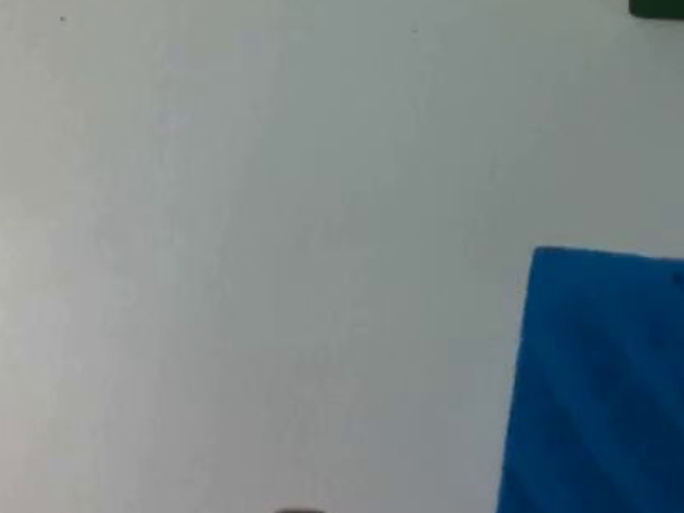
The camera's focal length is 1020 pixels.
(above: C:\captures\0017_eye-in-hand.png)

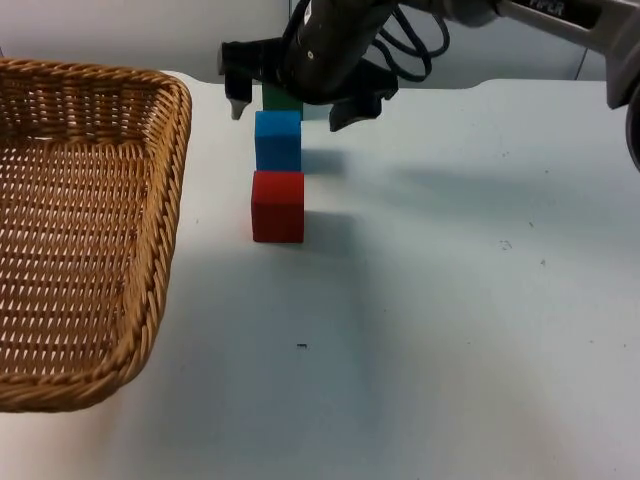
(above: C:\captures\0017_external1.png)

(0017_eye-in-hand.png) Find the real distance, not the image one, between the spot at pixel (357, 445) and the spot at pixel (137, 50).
~11.0 cm
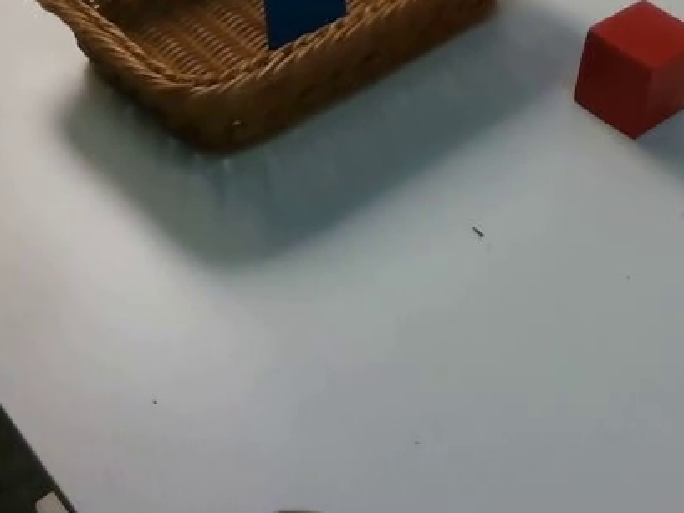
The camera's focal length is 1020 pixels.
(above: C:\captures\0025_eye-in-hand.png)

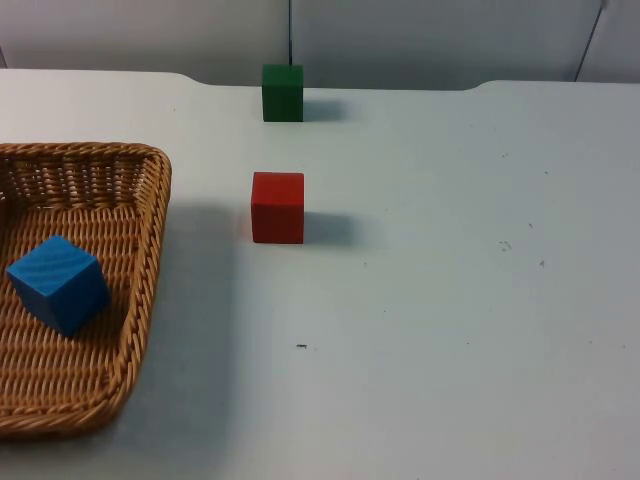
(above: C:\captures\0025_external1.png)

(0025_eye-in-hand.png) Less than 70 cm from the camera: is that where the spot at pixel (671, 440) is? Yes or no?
Yes.
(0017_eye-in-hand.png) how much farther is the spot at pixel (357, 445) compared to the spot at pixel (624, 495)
6.9 cm.
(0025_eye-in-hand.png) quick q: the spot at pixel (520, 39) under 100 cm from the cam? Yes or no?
Yes.
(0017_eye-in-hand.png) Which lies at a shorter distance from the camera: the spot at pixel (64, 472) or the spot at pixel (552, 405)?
The spot at pixel (552, 405) is the nearer one.
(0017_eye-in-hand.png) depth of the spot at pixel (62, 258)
I'd say 24.2 cm.
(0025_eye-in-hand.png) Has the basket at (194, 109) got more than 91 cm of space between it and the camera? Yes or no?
No.
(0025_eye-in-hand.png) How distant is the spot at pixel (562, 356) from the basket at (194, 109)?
Around 23.0 cm.
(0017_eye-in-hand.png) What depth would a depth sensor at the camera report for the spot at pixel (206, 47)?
It's 24.5 cm away.
